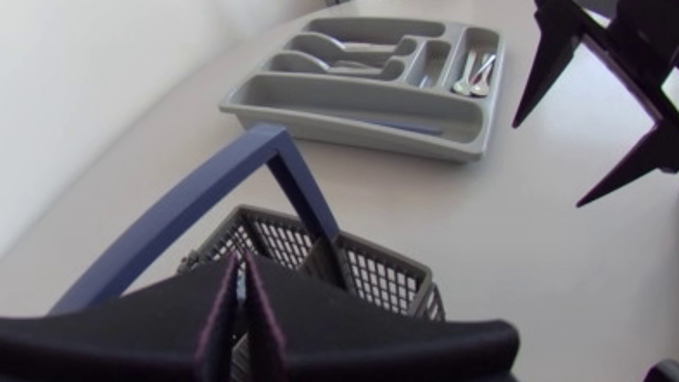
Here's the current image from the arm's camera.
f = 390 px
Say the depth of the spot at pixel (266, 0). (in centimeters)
The depth is 98.0 centimeters.
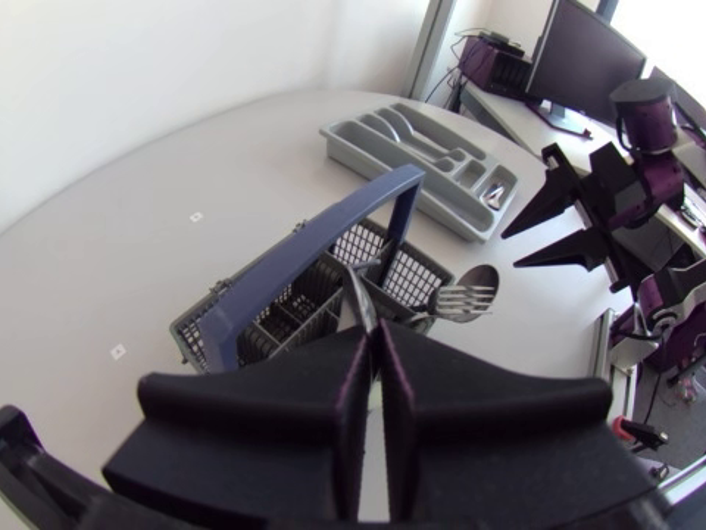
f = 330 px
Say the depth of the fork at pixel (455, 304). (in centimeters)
The depth is 25.1 centimeters.
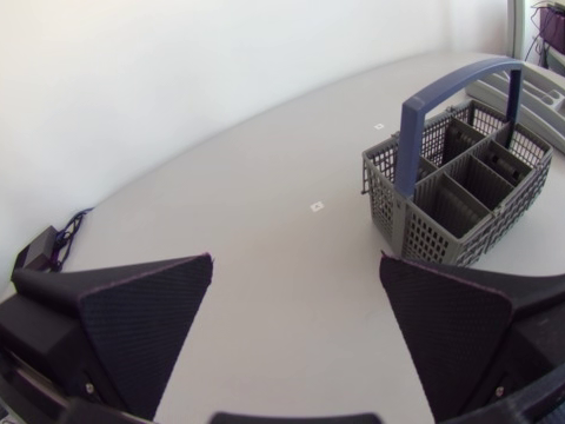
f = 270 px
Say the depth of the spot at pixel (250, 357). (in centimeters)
The depth is 28.7 centimeters.
